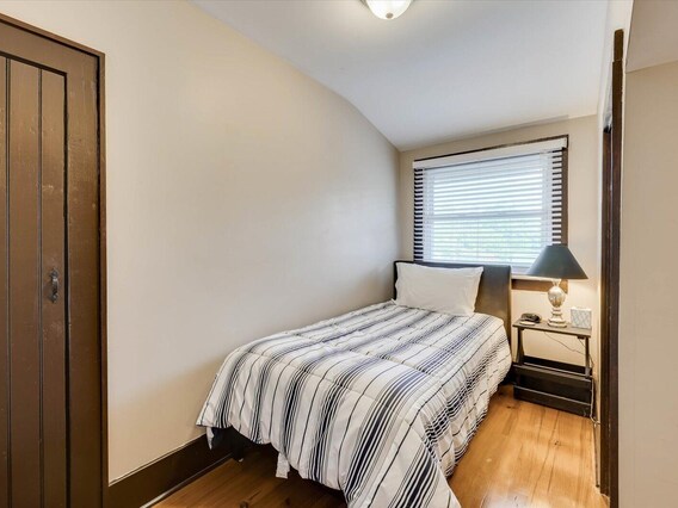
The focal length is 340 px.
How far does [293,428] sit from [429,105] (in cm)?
252

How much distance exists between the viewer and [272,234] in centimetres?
219

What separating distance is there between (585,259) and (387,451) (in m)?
2.41

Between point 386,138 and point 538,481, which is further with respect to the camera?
point 386,138

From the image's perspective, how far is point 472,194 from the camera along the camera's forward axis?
3223mm

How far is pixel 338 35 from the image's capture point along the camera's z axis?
6.58 feet

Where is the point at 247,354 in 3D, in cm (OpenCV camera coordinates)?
(-49, 54, 182)

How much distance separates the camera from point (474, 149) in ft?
10.5

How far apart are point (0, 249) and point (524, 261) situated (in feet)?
10.9

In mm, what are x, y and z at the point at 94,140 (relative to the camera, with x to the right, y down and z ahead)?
(-1005, -469, 1376)

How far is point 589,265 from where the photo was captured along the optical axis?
2718mm

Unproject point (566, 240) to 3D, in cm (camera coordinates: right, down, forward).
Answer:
(183, -11, 280)

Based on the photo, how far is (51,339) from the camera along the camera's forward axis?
50.8 inches

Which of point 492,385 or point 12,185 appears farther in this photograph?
point 492,385

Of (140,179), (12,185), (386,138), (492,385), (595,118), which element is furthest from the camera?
(386,138)

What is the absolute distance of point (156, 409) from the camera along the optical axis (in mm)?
1615

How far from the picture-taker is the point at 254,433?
1652mm

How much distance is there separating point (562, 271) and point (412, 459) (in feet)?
6.11

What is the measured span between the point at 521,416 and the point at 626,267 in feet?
5.75

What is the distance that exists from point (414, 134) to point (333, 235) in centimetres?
136

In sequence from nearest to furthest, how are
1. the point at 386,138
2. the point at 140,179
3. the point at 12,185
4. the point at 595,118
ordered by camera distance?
the point at 12,185 → the point at 140,179 → the point at 595,118 → the point at 386,138

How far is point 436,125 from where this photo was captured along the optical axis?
307 centimetres

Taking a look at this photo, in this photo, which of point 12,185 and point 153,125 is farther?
point 153,125
